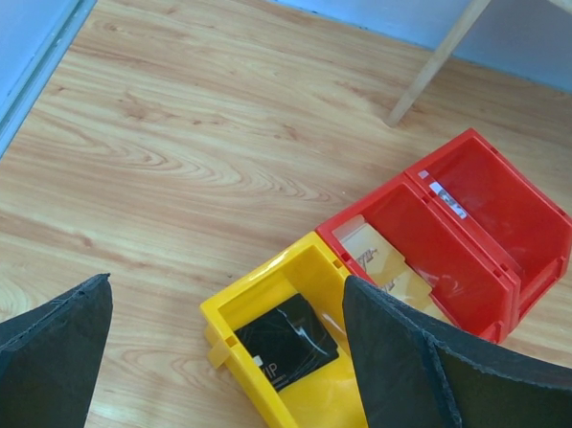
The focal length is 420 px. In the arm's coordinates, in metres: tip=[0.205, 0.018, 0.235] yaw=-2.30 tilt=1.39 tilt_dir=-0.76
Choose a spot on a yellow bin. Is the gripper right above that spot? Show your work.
Yellow bin: at (258, 282)
Where the gripper would land: (184, 383)
Offset right in the picture ≈ 0.048 m
Offset up in the picture ≈ 0.065 m
Picture right, in the arm's axes = (cos(yaw), sin(yaw)) = (cos(-2.30), sin(-2.30)) = (-0.666, -0.746)
Picture up, in the arm's axes = (-sin(yaw), cos(yaw)) = (0.746, -0.666)
Move = offset right × picture right + offset up × picture up = 0.048 × (-0.666, -0.746) + 0.065 × (0.746, -0.666) = (0.017, -0.079) m
New position = tip + move = (0.205, 0.018) + (0.017, -0.079) = (0.222, -0.061) m
Length of the move = √(0.017² + (-0.079)²) = 0.081 m
Lined up (within 0.02 m)? 0.081 ≥ 0.02, so no
